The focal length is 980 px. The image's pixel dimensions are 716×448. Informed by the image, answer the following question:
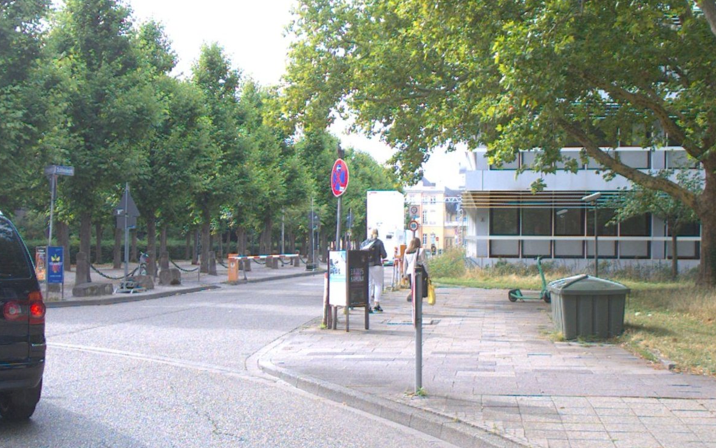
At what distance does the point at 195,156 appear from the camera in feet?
128

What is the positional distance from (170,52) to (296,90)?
1533 cm

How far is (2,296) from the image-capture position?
713cm

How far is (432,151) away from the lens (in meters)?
30.9

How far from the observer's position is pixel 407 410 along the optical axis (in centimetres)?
816

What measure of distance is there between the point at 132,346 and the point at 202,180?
2526 centimetres

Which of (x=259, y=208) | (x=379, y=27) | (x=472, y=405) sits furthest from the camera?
(x=259, y=208)

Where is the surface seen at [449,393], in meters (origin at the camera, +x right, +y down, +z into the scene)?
(0.82, 1.45, 8.81)

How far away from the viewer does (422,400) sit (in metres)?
8.48

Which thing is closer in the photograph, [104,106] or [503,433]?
[503,433]

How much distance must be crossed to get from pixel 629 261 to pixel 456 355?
32.2 m

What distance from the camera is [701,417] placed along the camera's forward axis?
7.61 meters

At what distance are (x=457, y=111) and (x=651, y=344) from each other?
18501 mm

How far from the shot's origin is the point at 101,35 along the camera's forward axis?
106 feet

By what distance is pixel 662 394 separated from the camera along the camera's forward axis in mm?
8673

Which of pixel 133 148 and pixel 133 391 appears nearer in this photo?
pixel 133 391

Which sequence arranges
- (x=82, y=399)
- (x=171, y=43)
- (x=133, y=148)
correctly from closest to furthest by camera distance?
1. (x=82, y=399)
2. (x=133, y=148)
3. (x=171, y=43)

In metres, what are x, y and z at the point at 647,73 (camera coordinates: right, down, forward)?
(8.42, -4.16, 28.88)

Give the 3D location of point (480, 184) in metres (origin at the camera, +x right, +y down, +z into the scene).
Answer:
(5.37, -1.66, 43.46)

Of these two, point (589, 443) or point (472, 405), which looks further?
point (472, 405)

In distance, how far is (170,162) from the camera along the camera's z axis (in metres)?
38.1

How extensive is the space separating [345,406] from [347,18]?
1821 centimetres

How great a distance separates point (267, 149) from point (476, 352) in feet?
134
